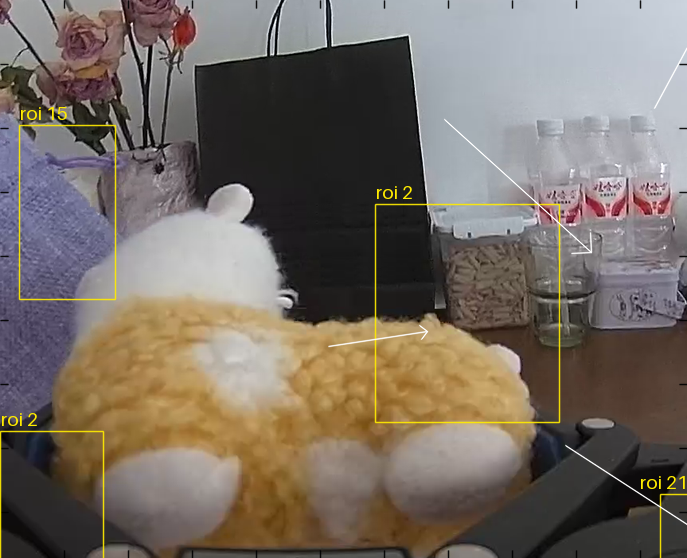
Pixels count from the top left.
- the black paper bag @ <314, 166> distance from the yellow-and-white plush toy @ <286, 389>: 21.8 in
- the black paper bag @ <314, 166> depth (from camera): 24.9 in
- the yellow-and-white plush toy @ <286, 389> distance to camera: 3.7 in
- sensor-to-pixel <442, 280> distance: 25.6 in
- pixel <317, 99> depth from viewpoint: 24.3 in
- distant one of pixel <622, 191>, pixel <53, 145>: Pixel <53, 145>
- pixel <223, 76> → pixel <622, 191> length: 19.2 in
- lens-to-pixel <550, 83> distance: 26.4 in
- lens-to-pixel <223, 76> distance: 24.8 in
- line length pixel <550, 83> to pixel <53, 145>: 27.2 in
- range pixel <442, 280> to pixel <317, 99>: 9.5 in
